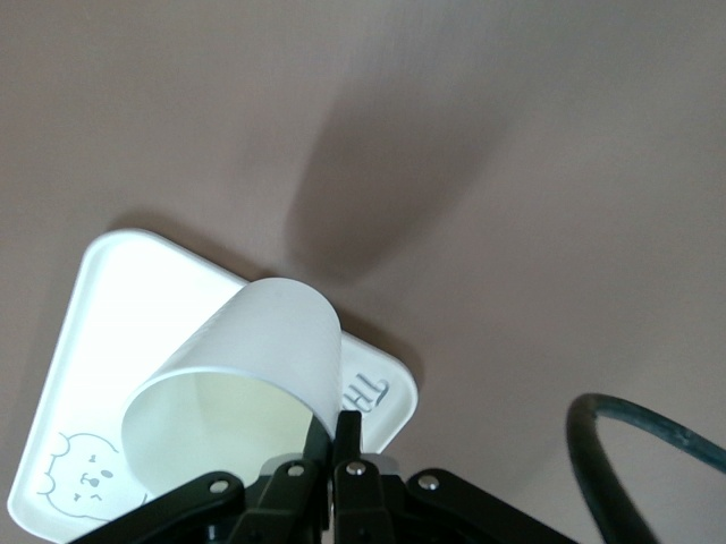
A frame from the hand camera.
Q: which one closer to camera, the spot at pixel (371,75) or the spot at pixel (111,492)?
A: The spot at pixel (371,75)
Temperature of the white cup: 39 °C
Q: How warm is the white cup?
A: The white cup is at 39 °C.
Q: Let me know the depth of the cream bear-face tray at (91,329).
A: 28cm
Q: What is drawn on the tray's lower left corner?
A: A simple cartoon animal face
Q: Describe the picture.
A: A black gripper is at a white cup above a white tray with a cartoon face, on a plain greyish-brown surface with a dark cable to the right.
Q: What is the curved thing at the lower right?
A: A dark cable
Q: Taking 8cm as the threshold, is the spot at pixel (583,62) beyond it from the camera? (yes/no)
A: Yes
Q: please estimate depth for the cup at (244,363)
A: 13cm
